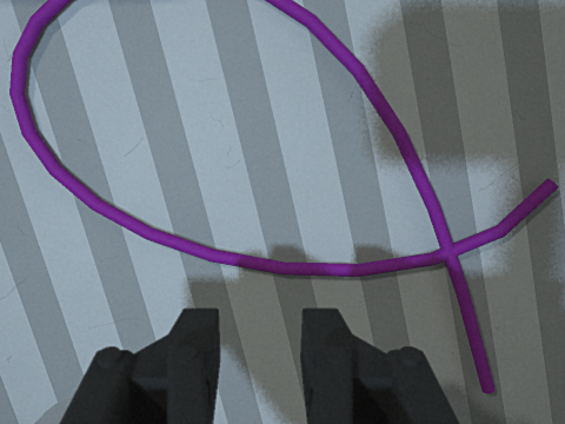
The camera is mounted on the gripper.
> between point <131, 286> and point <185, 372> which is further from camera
point <131, 286>
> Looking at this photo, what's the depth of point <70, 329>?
roughly 20.4 centimetres
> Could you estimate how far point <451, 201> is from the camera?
roughly 19.8 centimetres
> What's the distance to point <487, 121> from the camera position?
roughly 19.2 centimetres
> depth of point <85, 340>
roughly 20.6 centimetres
